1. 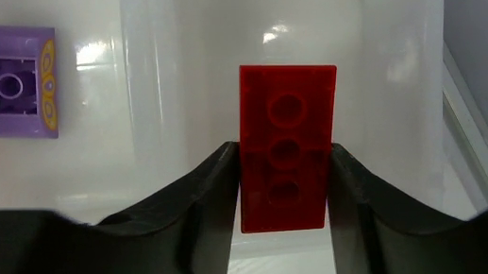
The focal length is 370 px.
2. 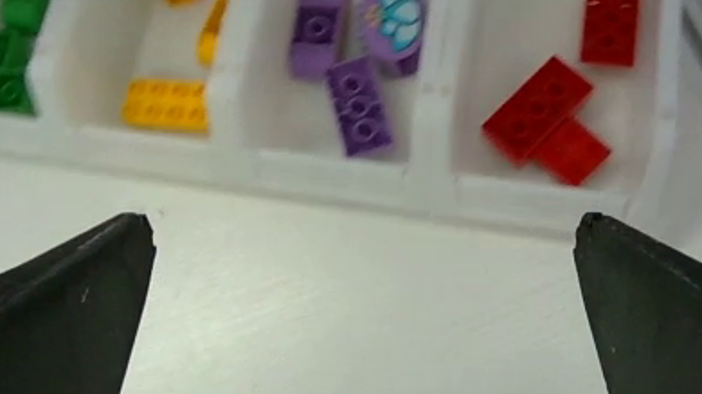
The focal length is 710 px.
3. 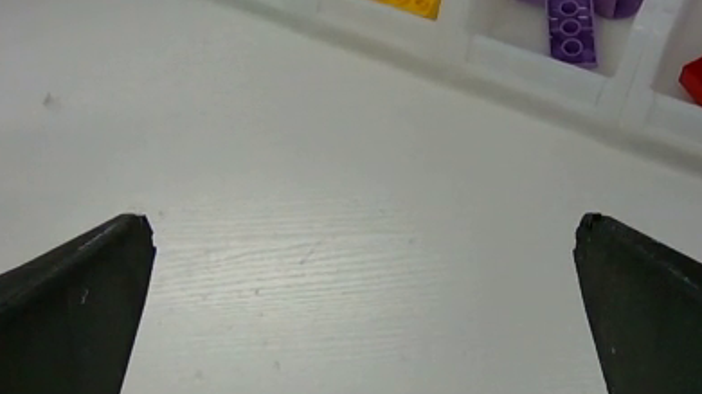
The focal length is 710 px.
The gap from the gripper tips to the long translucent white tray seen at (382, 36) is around 35.8cm.
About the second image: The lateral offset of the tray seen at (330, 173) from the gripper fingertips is 1.8cm to the left.
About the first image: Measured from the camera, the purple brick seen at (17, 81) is 19.4cm away.
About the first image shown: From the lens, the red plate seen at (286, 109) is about 12.4cm away.
